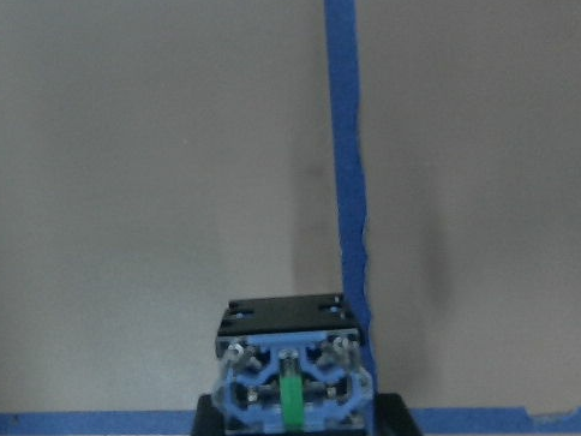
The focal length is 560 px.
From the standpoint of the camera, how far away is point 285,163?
0.19 meters

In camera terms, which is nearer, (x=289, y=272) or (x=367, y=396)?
(x=367, y=396)

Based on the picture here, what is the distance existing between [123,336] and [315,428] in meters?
0.10

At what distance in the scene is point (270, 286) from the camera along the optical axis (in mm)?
195

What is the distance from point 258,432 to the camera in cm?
12.9

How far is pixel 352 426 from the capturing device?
12.8 cm

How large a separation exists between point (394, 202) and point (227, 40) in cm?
7.7

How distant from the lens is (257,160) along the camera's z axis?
0.19 metres

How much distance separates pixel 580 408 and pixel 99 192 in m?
0.18

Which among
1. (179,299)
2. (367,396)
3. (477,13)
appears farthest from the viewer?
(179,299)

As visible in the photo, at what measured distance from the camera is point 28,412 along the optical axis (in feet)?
0.70

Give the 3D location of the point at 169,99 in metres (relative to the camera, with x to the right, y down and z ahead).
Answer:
(-0.042, -0.041, 0.190)

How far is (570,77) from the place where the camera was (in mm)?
177

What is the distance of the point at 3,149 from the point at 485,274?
17.6cm

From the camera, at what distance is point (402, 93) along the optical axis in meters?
0.18

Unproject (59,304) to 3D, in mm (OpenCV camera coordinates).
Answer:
(-87, 33, 205)

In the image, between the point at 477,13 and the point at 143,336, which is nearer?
the point at 477,13

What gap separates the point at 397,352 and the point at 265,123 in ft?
0.30

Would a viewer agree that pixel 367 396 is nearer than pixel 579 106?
Yes

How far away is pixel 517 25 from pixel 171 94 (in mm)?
113

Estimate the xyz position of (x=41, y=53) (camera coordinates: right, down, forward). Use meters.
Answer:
(-0.088, -0.058, 0.193)

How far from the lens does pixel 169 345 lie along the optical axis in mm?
202

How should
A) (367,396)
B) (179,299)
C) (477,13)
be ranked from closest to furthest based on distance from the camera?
(367,396)
(477,13)
(179,299)
